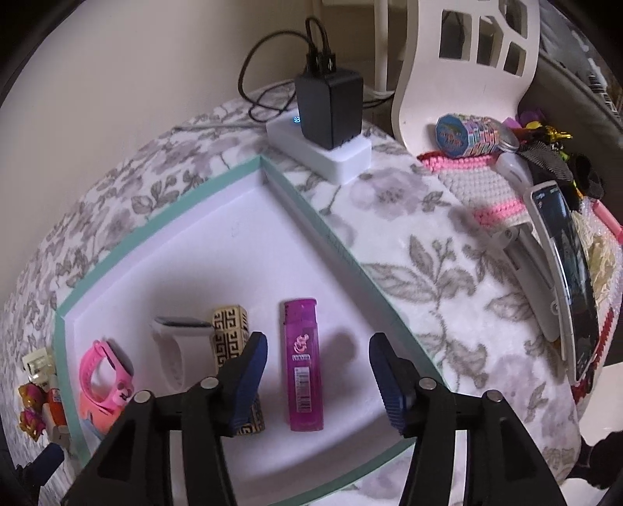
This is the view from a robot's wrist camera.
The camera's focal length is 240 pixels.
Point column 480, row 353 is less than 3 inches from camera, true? no
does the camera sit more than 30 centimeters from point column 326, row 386 no
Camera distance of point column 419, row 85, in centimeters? ~17.3 centimeters
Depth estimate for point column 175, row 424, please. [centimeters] ~6.0 centimeters
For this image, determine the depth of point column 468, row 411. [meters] ~0.061 meters
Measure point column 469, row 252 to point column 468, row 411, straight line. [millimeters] ~138 millimeters
